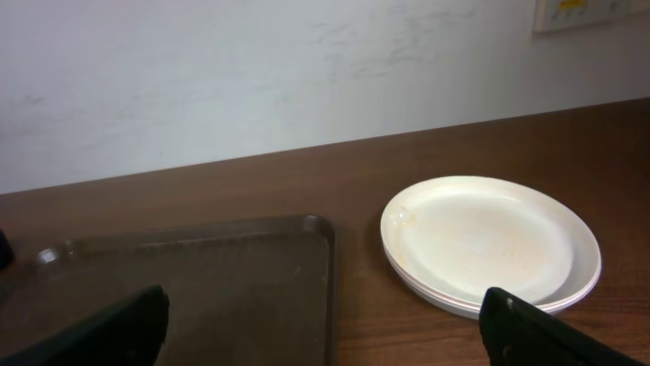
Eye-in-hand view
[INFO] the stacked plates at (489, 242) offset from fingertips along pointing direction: 20.2 cm
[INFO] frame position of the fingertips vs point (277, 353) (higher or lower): Higher
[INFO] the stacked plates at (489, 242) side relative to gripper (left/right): Right
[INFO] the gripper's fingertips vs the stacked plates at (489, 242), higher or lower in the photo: Lower
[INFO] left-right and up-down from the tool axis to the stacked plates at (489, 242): 16.5 cm right / 12.0 cm down
